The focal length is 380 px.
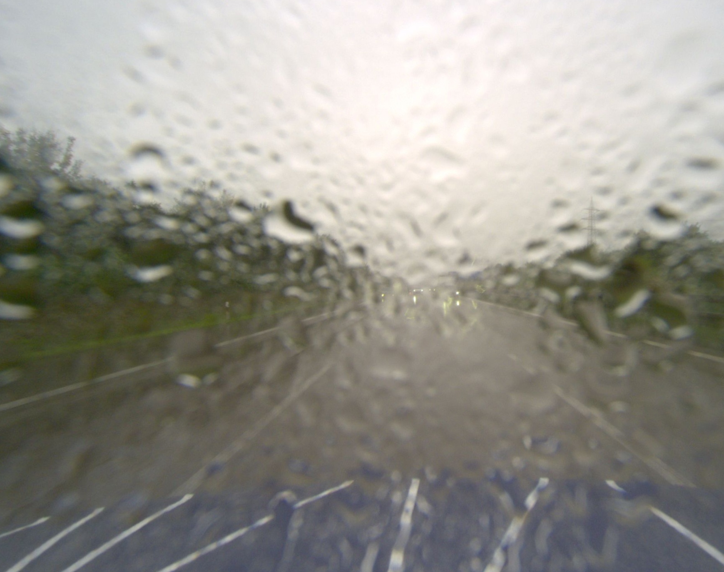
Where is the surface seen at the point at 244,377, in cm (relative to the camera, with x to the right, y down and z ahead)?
(-217, 176, 769)

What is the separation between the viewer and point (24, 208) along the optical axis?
18279mm

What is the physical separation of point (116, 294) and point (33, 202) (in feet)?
15.8

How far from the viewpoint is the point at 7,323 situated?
1420 centimetres

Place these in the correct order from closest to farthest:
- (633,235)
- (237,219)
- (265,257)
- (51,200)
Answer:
(51,200) < (237,219) < (265,257) < (633,235)

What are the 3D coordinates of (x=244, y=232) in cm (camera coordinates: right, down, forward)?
(-1044, -498, 3722)

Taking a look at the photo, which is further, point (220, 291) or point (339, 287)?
point (339, 287)

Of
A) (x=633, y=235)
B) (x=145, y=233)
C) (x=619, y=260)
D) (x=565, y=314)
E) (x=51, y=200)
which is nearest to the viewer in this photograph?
(x=565, y=314)

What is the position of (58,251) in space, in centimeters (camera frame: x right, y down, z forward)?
(-1309, -151, 1897)

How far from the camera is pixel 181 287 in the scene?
968 inches

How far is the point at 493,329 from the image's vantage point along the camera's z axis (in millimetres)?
12780

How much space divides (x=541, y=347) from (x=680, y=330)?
349 cm

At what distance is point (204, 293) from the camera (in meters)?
26.8

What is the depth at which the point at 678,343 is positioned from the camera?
27.8ft

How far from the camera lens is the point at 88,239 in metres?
20.5

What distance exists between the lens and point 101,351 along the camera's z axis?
11883 mm

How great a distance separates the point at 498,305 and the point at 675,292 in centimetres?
1574

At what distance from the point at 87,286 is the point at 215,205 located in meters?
17.5

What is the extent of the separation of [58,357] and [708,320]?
16.1 m

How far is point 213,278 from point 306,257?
27777 millimetres

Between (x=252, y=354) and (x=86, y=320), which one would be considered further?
(x=86, y=320)

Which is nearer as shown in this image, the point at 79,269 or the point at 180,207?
the point at 79,269

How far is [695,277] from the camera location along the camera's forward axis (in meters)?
39.7
